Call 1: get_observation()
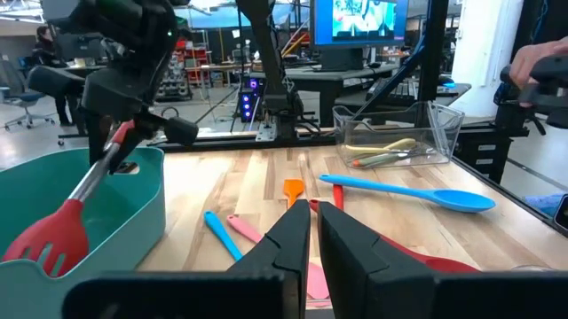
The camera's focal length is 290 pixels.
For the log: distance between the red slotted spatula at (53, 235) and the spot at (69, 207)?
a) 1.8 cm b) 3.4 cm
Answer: b
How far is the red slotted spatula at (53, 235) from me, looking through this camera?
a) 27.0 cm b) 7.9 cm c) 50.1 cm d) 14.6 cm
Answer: a
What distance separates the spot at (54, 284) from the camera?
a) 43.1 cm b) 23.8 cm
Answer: b
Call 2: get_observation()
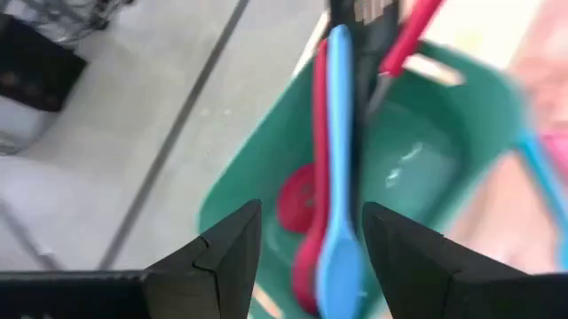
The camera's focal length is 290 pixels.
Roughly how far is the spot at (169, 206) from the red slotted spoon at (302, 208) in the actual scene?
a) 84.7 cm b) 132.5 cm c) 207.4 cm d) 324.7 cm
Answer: b
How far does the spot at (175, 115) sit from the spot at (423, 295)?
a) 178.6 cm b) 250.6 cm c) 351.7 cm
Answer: a
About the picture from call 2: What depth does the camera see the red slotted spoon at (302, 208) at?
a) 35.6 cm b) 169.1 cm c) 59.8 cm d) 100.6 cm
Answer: a
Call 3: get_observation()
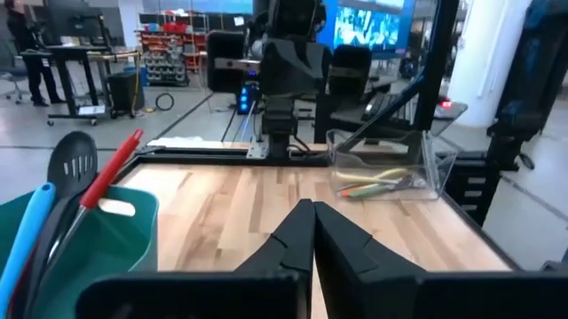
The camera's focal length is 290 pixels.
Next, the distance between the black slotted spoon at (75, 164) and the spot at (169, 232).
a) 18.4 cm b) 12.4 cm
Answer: a
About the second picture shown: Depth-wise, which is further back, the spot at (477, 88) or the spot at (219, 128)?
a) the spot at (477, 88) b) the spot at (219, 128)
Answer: b
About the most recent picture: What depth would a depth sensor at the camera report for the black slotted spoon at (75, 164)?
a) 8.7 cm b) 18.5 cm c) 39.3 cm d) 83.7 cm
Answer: c
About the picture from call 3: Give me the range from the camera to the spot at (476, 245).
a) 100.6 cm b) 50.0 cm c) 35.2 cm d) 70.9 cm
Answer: b
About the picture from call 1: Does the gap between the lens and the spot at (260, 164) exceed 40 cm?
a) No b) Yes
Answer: b
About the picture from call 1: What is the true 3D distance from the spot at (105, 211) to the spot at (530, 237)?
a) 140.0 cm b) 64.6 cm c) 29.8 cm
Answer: b
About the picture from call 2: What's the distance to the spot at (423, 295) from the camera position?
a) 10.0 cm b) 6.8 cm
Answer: b
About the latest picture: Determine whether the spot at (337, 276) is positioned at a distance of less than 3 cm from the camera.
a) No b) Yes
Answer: a
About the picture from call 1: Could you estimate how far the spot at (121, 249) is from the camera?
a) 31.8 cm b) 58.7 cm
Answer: a
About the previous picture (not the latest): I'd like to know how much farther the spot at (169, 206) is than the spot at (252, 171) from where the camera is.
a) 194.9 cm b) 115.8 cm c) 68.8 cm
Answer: b
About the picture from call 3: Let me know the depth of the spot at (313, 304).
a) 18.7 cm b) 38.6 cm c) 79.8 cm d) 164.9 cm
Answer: b
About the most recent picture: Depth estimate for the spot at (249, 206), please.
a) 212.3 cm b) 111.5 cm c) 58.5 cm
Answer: c
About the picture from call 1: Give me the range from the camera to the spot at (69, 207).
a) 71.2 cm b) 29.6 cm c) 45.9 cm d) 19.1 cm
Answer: b
